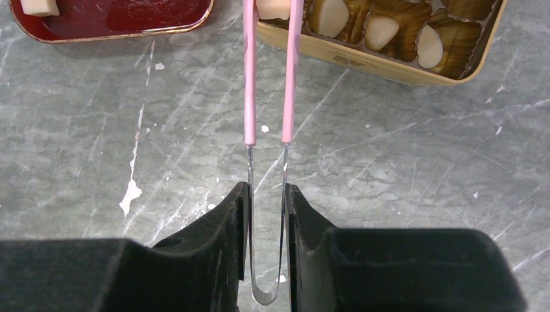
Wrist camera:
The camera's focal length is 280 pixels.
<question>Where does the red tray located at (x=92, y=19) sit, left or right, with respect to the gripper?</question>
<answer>Left</answer>
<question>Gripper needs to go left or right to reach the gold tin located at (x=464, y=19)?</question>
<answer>Right</answer>
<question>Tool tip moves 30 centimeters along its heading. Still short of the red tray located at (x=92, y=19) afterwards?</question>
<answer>No</answer>
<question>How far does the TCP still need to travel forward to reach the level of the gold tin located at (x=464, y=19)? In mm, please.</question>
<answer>About 129 millimeters</answer>
